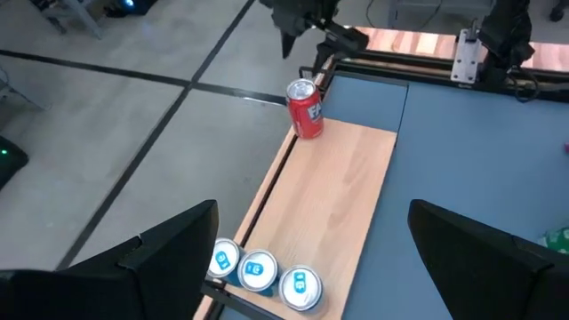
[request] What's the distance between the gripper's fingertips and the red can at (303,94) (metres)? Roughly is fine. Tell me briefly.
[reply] Straight-line range from the fingertips to the red can at (303,94): 0.45 m.
